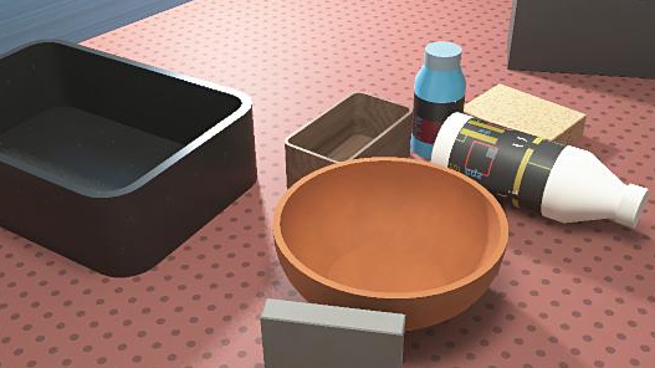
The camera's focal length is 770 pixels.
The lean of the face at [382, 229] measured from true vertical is 51 degrees.
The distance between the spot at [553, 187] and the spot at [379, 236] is 132 mm.
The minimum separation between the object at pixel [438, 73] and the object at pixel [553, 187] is 8 mm.
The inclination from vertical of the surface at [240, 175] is 0 degrees.
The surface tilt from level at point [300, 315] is 2 degrees.
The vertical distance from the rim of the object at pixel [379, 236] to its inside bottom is 54 mm.
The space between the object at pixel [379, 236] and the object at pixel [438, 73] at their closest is 97 mm.
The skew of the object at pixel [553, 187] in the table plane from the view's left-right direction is 35 degrees.
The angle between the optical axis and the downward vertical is 56 degrees.
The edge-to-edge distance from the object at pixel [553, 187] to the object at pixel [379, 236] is 47 mm.
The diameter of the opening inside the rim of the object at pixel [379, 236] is 144 mm.
